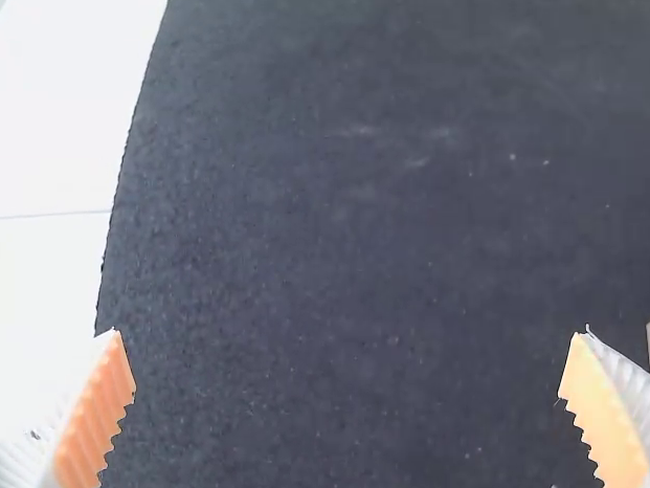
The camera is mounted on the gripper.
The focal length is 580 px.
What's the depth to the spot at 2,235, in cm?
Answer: 41.5 cm
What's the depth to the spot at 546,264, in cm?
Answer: 36.1 cm
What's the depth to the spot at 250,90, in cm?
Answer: 43.3 cm
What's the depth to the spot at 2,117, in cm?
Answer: 46.8 cm
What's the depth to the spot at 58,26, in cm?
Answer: 51.1 cm
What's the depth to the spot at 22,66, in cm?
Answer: 49.5 cm
